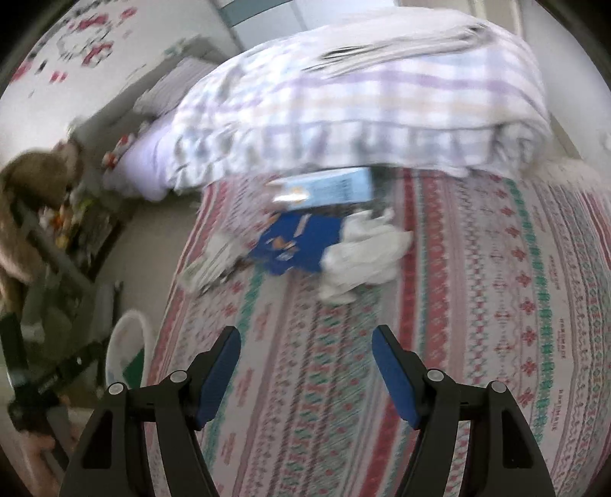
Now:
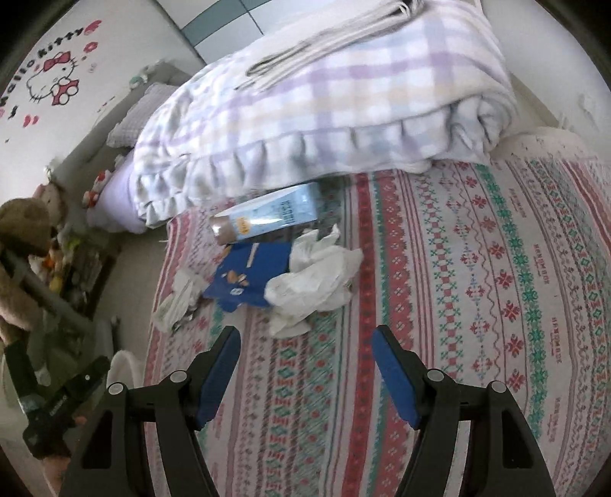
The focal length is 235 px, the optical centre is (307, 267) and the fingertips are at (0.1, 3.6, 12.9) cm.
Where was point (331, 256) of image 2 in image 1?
[387, 234]
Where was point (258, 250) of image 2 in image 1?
[309, 220]
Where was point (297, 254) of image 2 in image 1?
[353, 228]
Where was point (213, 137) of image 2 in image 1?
[270, 111]
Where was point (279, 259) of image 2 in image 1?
[331, 232]
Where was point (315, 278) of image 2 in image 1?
[371, 251]
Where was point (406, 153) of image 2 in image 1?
[452, 158]
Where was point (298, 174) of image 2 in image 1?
[356, 158]
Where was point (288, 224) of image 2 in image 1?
[341, 202]
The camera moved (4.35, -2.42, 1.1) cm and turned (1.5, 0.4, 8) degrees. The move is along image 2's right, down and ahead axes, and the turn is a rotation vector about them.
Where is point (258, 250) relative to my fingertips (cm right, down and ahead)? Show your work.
Same point in image 1: (309, 220)
Lens distortion: small
Without the rotation = (309, 220) rotated by (-1.5, -0.4, -8) degrees = (301, 227)
Parallax in x = 301 − 258 = 43 px
Pixels from centre = 301 − 307 = -6 px
Depth = (focal length × move right − pixels from centre × move ahead) ÷ parallax = (235 × 4.35 − (-6) × 1.1) ÷ 43 = (1022.25 − (-6.6)) ÷ 43 = 1028.85 ÷ 43 = 23.9 cm
Right of the camera = (x − centre x) × depth ÷ focal length = (258 − 307) × 23.9 ÷ 235 = -5.0 cm
Down from the camera = (y − centre y) × depth ÷ focal length = (250 − 267) × 23.9 ÷ 235 = -1.7 cm
Offset = (right, down, depth) − fingertips = (-5.0, -1.7, 23.9) − (0.1, 3.6, 12.9) = (-5.1, -5.3, 11.0) cm
Is that point where the fingertips would close? no
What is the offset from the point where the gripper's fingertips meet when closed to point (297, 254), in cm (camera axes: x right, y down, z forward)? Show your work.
Same point in image 1: (353, 228)
Lens distortion: small
Without the rotation = (353, 228) rotated by (-1.5, -0.4, -8) degrees = (346, 228)
Parallax in x = 346 − 297 = 49 px
Pixels from centre = 346 − 307 = 39 px
Depth = (focal length × move right − pixels from centre × move ahead) ÷ parallax = (235 × 4.35 − 39 × 1.1) ÷ 49 = (1022.25 − 42.9) ÷ 49 = 979.35 ÷ 49 = 20.0 cm
Right of the camera = (x − centre x) × depth ÷ focal length = (297 − 307) × 20.0 ÷ 235 = -0.9 cm
Down from the camera = (y − centre y) × depth ÷ focal length = (254 − 267) × 20.0 ÷ 235 = -1.1 cm
Offset = (right, down, depth) − fingertips = (-0.9, -1.1, 20.0) − (0.1, 3.6, 12.9) = (-1.0, -4.7, 7.1) cm
Is that point where the fingertips would close? no
